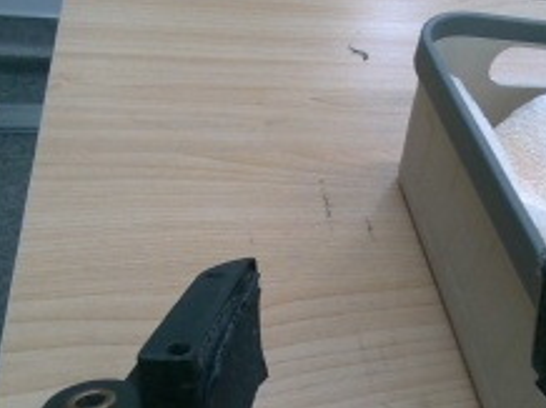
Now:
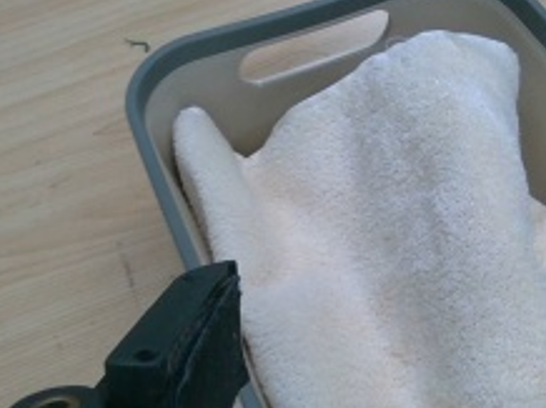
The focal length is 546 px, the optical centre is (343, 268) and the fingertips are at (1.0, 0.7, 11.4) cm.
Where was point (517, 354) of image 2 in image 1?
out of view
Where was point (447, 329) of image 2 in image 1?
out of view
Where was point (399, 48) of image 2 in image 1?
out of view
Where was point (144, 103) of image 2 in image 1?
[433, 44]
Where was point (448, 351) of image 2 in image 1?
out of view
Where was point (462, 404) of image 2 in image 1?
out of view
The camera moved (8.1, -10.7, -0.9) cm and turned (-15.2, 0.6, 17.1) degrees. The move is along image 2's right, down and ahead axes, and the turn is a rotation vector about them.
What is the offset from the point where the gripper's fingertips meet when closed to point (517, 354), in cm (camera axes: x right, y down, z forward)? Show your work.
Same point in image 1: out of view, so can't triangulate
Depth by eye: about 16.8 cm
Right of the camera = (x - centre x) * depth / focal length = (517 - 343) * 16.8 / 546 = 5.4 cm
Down from the camera = (y - centre y) * depth / focal length = (354 - 268) * 16.8 / 546 = 2.6 cm
From the fingertips = (right, down, depth) - fingertips = (5.4, 2.6, 16.8) - (1.0, 0.7, 11.4) = (4.4, 1.9, 5.4) cm
Is that point where the fingertips would close? no
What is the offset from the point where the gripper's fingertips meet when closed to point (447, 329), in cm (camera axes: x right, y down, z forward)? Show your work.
Same point in image 1: out of view, so can't triangulate
Depth by eye: about 18.1 cm
Right of the camera = (x - centre x) * depth / focal length = (447 - 343) * 18.1 / 546 = 3.4 cm
Down from the camera = (y - centre y) * depth / focal length = (329 - 268) * 18.1 / 546 = 2.0 cm
From the fingertips = (right, down, depth) - fingertips = (3.4, 2.0, 18.1) - (1.0, 0.7, 11.4) = (2.4, 1.3, 6.7) cm
Is that point where the fingertips would close? no
